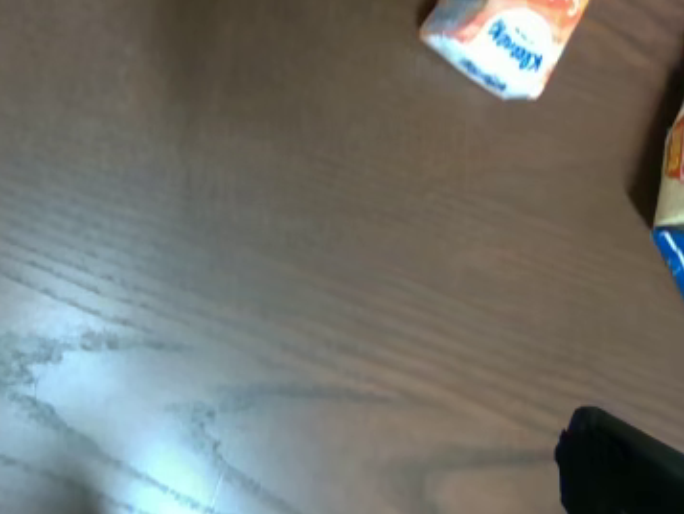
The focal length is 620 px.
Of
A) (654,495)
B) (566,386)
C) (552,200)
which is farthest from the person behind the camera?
(566,386)

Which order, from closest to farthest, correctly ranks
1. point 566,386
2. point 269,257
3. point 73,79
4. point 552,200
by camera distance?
point 73,79, point 269,257, point 552,200, point 566,386

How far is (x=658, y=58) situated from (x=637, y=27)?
1.8cm

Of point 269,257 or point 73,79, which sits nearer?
point 73,79

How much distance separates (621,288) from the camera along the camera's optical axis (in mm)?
333

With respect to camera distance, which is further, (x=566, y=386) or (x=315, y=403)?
(x=566, y=386)

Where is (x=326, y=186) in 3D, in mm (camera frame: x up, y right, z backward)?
(32, -8, -284)

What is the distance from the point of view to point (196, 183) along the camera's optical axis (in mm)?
269

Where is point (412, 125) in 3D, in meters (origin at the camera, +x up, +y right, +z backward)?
(0.060, 0.031, -0.288)

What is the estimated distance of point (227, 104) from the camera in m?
0.265

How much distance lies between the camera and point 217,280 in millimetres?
280

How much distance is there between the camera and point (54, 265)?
0.260 meters

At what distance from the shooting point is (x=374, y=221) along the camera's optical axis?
0.962ft

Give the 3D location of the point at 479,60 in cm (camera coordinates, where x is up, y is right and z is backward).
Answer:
(8.1, 5.6, -26.1)

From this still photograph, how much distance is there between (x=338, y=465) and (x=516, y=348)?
0.346 feet

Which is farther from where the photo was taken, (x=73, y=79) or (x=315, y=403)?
(x=315, y=403)

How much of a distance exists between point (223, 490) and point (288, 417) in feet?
0.158

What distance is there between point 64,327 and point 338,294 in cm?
12.6

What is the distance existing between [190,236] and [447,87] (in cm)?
13.5

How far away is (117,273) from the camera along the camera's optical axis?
0.878ft

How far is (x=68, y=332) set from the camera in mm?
267

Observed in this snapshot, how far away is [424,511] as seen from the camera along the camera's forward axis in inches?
13.08

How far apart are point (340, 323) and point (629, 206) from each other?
15.4 cm
